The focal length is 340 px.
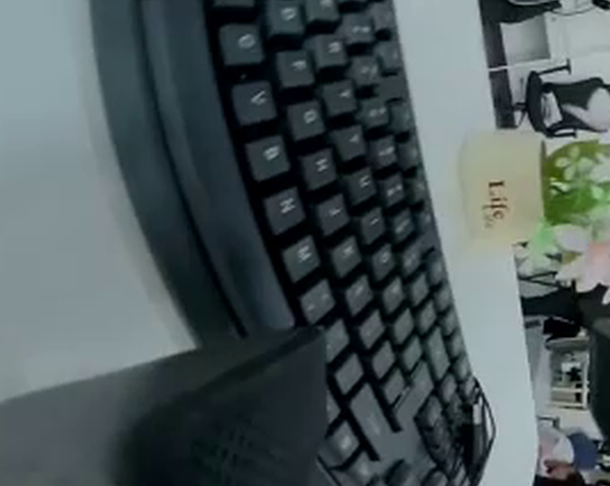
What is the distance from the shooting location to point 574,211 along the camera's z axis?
0.722 feet

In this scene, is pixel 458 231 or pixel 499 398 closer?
pixel 458 231

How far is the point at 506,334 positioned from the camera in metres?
0.409

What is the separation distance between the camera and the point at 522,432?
0.491 meters

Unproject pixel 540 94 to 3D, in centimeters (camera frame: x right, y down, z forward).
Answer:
(168.8, -106.8, 196.3)

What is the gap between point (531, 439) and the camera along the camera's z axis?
1.751 feet

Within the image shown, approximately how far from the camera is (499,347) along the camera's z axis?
0.389 metres

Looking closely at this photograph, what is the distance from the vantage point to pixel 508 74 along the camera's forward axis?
2.292m

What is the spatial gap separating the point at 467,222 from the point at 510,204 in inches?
1.82

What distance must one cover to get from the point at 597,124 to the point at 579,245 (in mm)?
2733

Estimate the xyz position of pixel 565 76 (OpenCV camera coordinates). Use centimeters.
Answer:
(201.6, -129.7, 197.8)

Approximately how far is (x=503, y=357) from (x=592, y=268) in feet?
0.803

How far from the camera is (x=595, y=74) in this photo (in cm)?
180.3

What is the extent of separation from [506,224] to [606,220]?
3.76 inches

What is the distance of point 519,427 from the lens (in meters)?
0.475

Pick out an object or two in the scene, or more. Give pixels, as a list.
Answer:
- dark cable (451, 455)
